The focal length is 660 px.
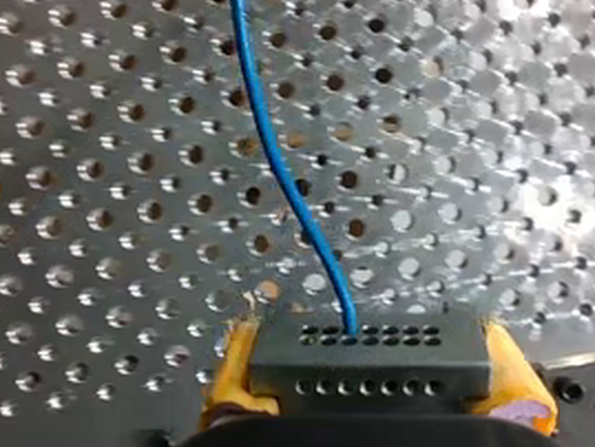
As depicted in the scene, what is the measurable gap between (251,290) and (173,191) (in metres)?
0.051

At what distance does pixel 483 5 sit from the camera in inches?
10.46

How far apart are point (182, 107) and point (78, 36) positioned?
0.153ft

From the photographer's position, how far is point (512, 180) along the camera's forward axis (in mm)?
268

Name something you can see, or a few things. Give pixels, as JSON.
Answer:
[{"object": "cable", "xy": [282, 180]}, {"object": "connector", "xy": [370, 344]}]

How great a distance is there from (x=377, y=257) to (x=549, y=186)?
7.7cm

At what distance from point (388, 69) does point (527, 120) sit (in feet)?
0.198

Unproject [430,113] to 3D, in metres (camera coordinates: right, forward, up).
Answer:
(0.054, 0.269, 0.045)

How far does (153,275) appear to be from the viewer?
10.85 inches

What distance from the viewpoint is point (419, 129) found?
26.9 cm

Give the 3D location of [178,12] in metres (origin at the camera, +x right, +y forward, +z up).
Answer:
(-0.046, 0.271, 0.082)

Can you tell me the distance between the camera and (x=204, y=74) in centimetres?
27.5

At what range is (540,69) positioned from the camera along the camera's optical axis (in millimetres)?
266

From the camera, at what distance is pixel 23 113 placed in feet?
0.903

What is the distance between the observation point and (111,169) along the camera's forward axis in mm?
275
